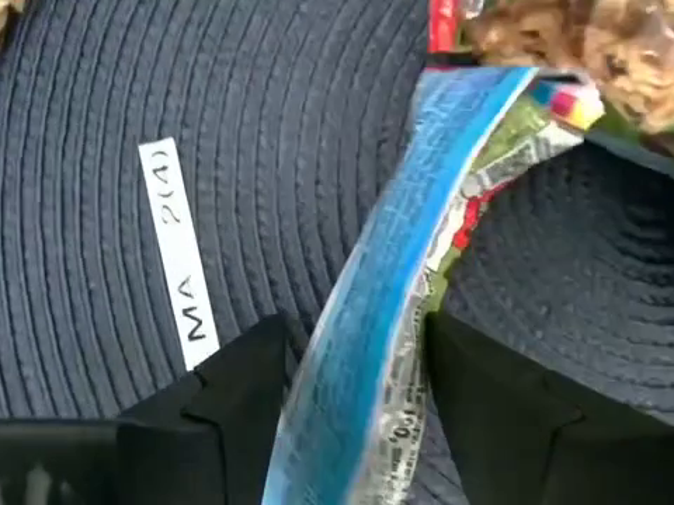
- What three-part shift, in the hand's frame, reaches the thin white strip at (176, 233)?
A: right 0.05 m, up 0.02 m, forward 0.01 m
B: left 0.05 m, up 0.02 m, forward 0.01 m
C: left 0.05 m, down 0.02 m, forward 0.01 m
D: right 0.05 m, down 0.02 m, forward 0.01 m
- B
